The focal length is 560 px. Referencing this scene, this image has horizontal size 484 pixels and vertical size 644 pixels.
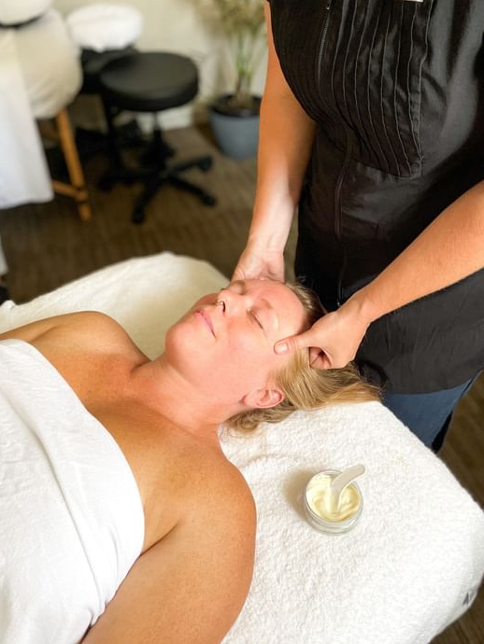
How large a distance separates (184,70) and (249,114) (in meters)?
0.61

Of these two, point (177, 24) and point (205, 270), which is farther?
point (177, 24)

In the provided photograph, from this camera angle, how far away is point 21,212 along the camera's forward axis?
9.67 ft

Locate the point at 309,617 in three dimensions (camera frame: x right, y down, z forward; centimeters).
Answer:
(12, 52, 98)

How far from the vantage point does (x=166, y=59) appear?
271 cm

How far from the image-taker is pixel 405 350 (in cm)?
111

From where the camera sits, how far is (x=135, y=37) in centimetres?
285

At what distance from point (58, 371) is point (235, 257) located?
1627 mm

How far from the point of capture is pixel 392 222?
98cm

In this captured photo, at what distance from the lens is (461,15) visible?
710mm

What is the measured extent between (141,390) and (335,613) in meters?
0.57

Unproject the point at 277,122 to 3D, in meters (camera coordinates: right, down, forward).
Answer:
(0.07, -0.42, 1.18)

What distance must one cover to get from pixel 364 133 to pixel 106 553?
786 mm

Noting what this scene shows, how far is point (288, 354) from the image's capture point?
3.82ft

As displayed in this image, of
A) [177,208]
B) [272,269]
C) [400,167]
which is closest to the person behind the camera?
[400,167]

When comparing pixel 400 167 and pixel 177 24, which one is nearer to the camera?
pixel 400 167

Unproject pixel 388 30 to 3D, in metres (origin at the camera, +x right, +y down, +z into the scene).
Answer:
(0.20, -0.40, 0.77)

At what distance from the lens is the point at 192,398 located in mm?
1195

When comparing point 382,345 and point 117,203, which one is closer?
point 382,345

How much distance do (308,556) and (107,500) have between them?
0.40 metres

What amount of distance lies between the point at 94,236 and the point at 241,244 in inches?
28.9

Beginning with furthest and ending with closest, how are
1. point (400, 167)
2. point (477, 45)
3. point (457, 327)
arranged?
point (457, 327) → point (400, 167) → point (477, 45)

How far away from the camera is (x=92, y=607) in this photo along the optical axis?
2.88 feet
